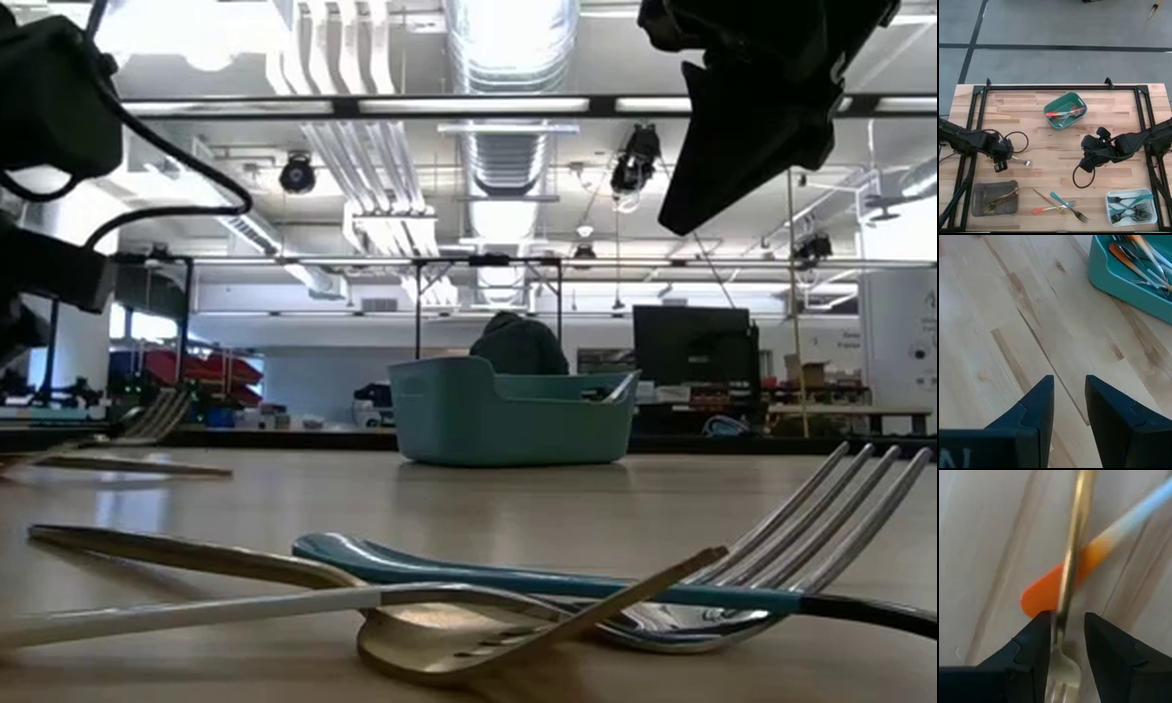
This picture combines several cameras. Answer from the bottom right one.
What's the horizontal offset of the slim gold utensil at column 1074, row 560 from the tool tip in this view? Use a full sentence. Compared with the fingertips, the slim gold utensil at column 1074, row 560 sits off to the side by 0.2 cm to the right.
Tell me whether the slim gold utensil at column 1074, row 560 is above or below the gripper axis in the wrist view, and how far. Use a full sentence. In the gripper's frame, the slim gold utensil at column 1074, row 560 sits relative to its pointing line, up or down, at 3.1 cm up.
